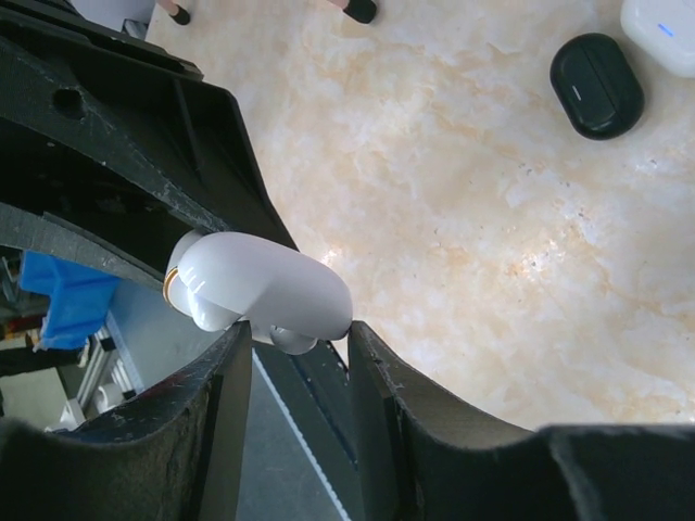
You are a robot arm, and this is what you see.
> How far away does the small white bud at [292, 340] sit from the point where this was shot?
Approx. 13.2 centimeters.
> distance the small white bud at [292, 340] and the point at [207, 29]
Approx. 55.7 centimeters.
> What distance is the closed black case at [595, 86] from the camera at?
Approx. 29.3 centimeters.
